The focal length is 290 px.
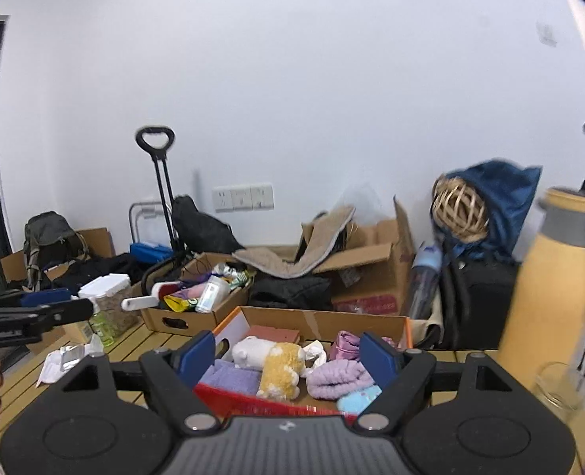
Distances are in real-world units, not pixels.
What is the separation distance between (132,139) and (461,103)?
4.495 ft

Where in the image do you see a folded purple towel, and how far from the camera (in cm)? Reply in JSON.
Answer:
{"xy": [232, 379], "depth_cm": 39.8}

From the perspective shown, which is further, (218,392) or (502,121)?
(502,121)

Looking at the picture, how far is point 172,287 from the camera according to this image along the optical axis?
66.6 cm

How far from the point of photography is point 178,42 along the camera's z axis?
3.288ft

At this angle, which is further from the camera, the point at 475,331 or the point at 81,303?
the point at 475,331

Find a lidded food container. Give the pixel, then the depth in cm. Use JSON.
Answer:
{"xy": [107, 299], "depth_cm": 57.7}

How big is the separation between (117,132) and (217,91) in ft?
1.936

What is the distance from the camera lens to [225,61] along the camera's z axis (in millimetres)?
987

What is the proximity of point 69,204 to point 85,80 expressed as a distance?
0.757 m

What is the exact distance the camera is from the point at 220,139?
3.572 ft

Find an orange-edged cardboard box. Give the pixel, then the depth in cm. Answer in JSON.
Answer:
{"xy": [320, 322], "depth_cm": 52.4}

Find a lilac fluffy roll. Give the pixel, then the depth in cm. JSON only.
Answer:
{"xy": [336, 377], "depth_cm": 37.8}

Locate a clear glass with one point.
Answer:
(560, 383)

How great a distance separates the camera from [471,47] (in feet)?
2.382

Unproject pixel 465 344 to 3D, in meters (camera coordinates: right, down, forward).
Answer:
(0.328, 0.193, 0.458)

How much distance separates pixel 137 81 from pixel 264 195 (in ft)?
2.773

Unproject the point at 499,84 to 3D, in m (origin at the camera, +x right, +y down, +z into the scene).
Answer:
(0.713, -0.556, 0.735)

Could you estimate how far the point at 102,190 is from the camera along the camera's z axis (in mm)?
1323

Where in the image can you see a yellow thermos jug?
(549, 281)

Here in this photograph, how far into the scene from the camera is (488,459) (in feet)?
0.107

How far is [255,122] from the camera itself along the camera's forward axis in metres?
1.033

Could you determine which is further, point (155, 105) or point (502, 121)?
point (155, 105)
